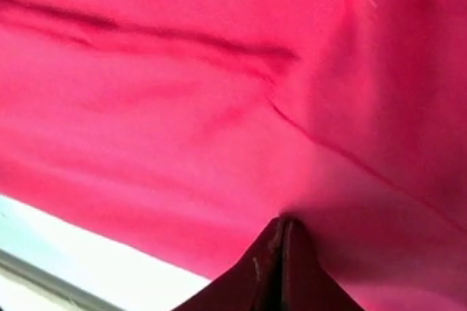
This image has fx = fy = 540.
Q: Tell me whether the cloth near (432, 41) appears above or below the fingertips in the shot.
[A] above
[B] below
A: A
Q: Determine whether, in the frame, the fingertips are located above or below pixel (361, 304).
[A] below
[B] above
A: B
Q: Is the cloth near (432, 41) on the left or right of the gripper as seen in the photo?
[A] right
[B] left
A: A
